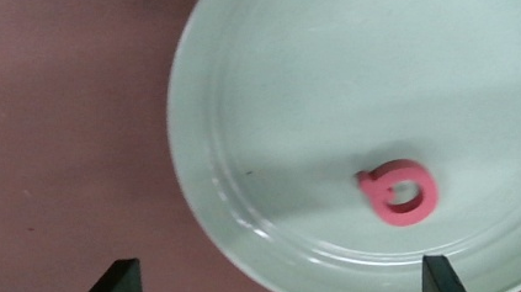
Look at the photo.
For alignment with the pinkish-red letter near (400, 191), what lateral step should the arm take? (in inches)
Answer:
The lateral shift required before the jaws line up with the pinkish-red letter near (400, 191) is 2.1 in right.
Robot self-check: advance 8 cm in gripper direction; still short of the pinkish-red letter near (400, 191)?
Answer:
No
